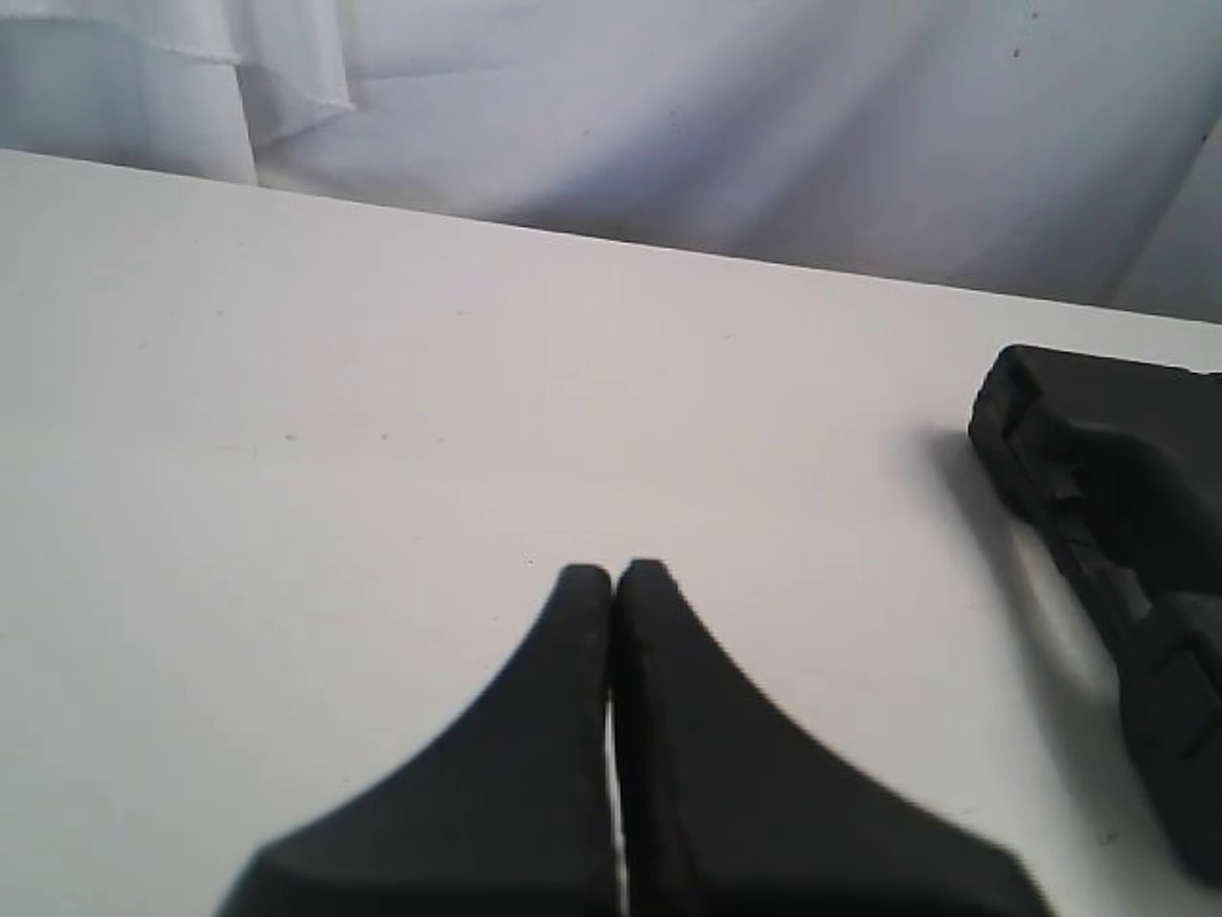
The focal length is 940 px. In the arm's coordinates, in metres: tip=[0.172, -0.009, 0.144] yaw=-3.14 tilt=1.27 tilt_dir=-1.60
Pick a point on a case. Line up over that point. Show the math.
Case: at (1117, 545)
Where the gripper would land: below the picture
Offset right in the picture ≈ 0.242 m
Offset up in the picture ≈ 0.218 m
Picture right, in the arm's axes = (cos(yaw), sin(yaw)) = (cos(-3.14), sin(-3.14)) = (-1.000, -0.002)
Picture up, in the arm's axes = (-sin(yaw), cos(yaw)) = (0.002, -1.000)
Move = offset right × picture right + offset up × picture up = 0.242 × (-1.000, -0.002) + 0.218 × (0.002, -1.000) = (-0.242, -0.218) m
Target = tip + move = (0.172, -0.009) + (-0.242, -0.218) = (-0.070, -0.227) m
Length of the move = √((-0.242)² + (-0.218)²) = 0.326 m
Lined up before the move (within 0.02 m)? 0.326 ≥ 0.02, so no
